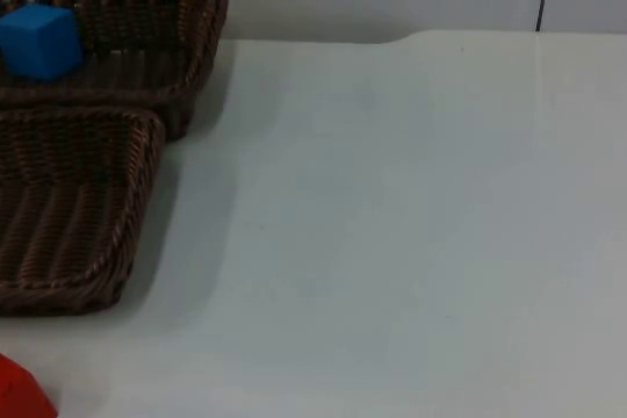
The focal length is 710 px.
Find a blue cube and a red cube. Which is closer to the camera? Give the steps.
Blue cube: pixel (38, 35), depth ≈ 63.7 cm
Red cube: pixel (7, 411), depth ≈ 41.7 cm
Depths: 41.7 < 63.7
Closer to the camera: red cube
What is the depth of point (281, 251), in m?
0.540
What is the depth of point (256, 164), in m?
0.608
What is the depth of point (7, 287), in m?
0.448
